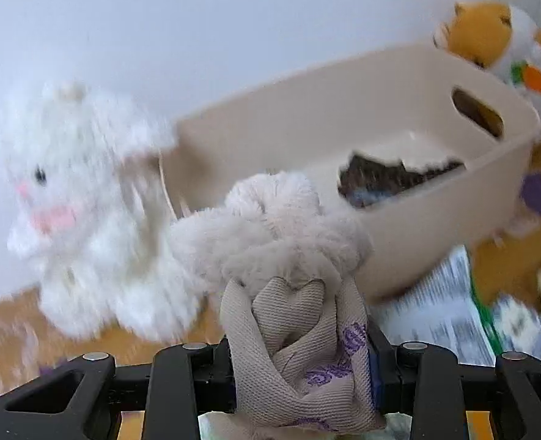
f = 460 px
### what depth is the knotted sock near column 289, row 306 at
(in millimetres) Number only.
125

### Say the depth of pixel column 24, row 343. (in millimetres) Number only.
422

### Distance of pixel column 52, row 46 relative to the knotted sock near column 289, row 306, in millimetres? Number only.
331

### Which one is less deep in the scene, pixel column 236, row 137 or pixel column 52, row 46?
pixel column 52, row 46

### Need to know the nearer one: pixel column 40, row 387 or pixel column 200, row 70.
pixel column 40, row 387

